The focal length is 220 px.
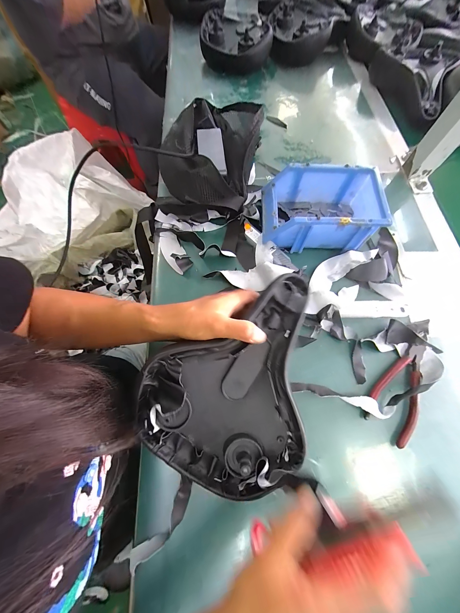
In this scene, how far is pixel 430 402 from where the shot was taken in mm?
300

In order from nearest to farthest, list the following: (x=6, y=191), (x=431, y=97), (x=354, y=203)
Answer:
(x=354, y=203) < (x=431, y=97) < (x=6, y=191)

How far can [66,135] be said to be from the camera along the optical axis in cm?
98.4

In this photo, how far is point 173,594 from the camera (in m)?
0.237

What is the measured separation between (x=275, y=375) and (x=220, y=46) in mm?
885

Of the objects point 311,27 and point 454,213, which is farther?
point 454,213

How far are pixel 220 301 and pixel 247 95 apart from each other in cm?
66.2

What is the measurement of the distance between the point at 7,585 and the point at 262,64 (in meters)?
0.991

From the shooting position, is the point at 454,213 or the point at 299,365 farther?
the point at 454,213

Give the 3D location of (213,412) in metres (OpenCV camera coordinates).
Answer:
(-0.018, 0.117, 0.244)

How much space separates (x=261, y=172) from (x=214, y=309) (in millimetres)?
372

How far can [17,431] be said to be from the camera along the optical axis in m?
0.130

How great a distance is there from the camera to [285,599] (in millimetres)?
143

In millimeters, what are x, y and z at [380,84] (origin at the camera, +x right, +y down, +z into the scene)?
(409, -605, 601)

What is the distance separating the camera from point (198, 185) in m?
0.387

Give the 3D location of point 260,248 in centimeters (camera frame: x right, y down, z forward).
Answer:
(5.2, -9.8, 37.4)

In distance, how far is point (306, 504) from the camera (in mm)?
183

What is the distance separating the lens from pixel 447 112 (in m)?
0.366

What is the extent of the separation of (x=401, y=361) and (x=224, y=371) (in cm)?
25.7

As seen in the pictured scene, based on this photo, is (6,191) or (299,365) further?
(6,191)

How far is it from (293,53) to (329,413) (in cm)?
90.7

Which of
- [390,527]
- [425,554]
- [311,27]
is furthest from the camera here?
[311,27]

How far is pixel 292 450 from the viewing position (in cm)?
22.2
